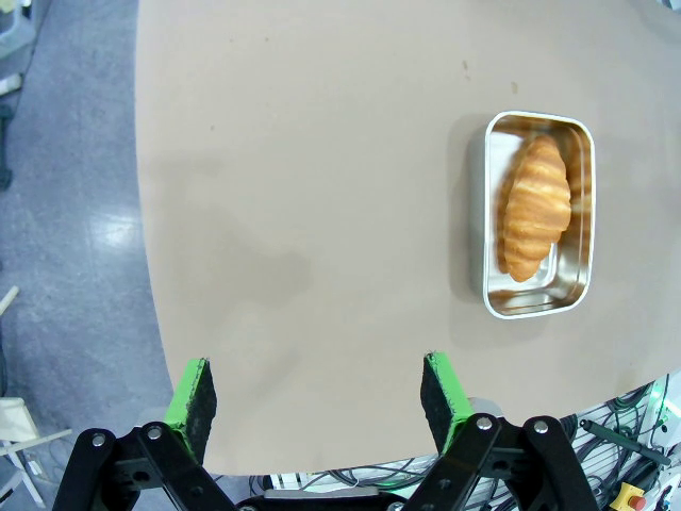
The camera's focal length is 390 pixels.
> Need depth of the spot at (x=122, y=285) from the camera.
Somewhere near 1188 millimeters.
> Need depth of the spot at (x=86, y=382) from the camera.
Somewhere near 1244 millimeters.
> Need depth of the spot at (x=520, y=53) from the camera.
Somewhere near 335 millimeters.
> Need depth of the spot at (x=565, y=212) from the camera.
Somewhere near 325 millimeters.
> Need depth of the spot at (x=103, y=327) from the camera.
Somewhere near 1209 millimeters.
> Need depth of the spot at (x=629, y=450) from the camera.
Somewhere near 541 millimeters.
